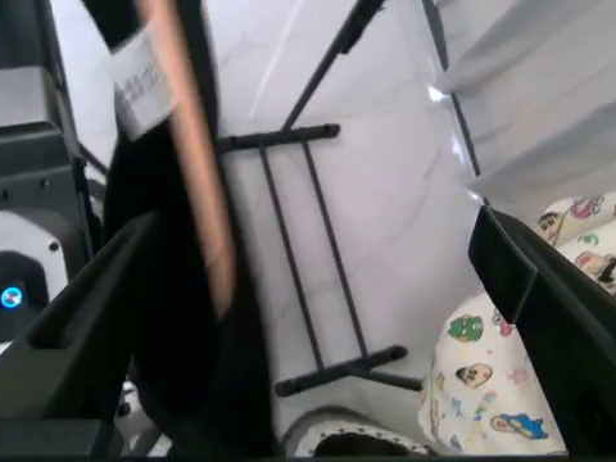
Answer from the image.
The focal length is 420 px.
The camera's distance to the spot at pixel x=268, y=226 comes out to one hundred twenty-four centimetres.
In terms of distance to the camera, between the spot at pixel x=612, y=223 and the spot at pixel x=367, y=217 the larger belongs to the spot at pixel x=367, y=217.
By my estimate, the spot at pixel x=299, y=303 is one hundred twenty-two centimetres from the camera.
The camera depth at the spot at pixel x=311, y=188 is one hundred thirty-one centimetres.
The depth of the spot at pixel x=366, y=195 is one hundred thirty-seven centimetres.
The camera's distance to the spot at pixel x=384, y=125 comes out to one hundred forty-five centimetres.
